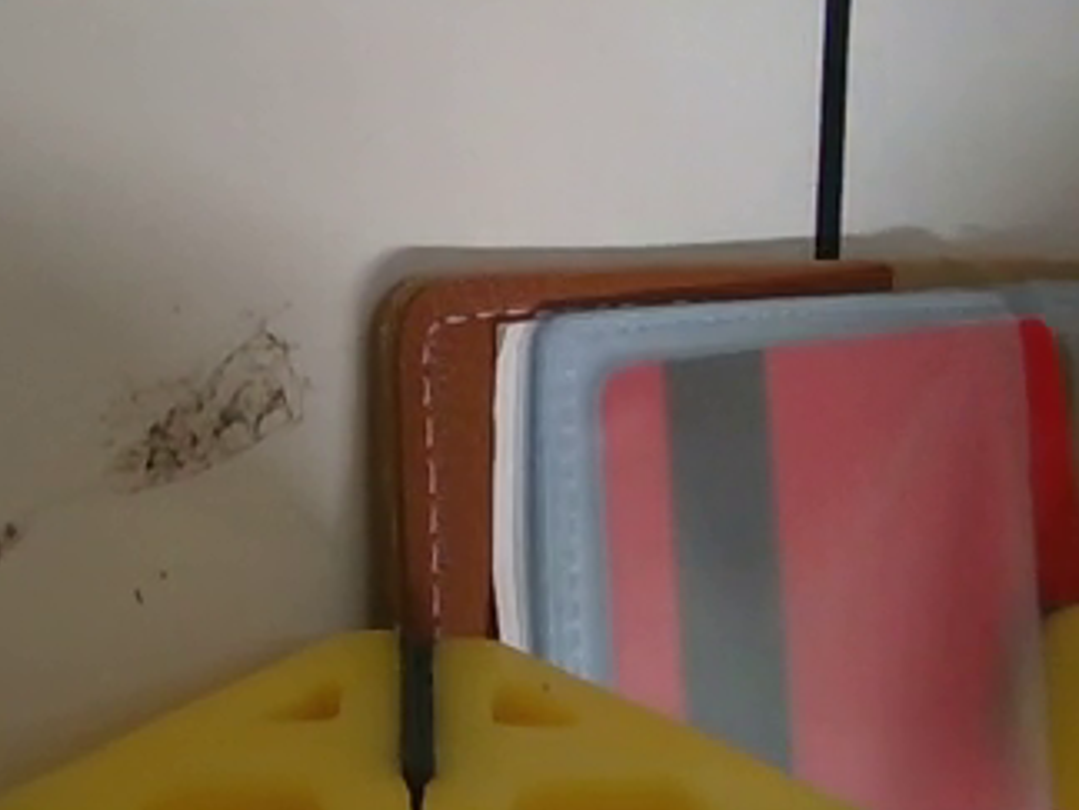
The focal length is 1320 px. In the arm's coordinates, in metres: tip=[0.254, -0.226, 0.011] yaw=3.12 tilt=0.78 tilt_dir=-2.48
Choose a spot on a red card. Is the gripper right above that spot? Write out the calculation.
Red card: at (857, 521)
Spot straight below the gripper: (380, 689)
Error right in the image ≈ 0.041 m
Error up in the image ≈ 0.009 m
Image right, in the arm's axes = (cos(yaw), sin(yaw)) = (cos(3.12), sin(3.12)) = (-1.000, 0.022)
Image up, in the arm's axes = (-sin(yaw), cos(yaw)) = (-0.022, -1.000)
Move = error right × image right + error up × image up = 0.041 × (-1.000, 0.022) + 0.009 × (-0.022, -1.000) = (-0.041, -0.008) m
Goal = tip + move = (0.254, -0.226) + (-0.041, -0.008) = (0.213, -0.234) m
Distance to move = √((-0.041)² + (-0.008)²) = 0.042 m
Lined up (within 0.02 m)? 0.042 ≥ 0.02, so no
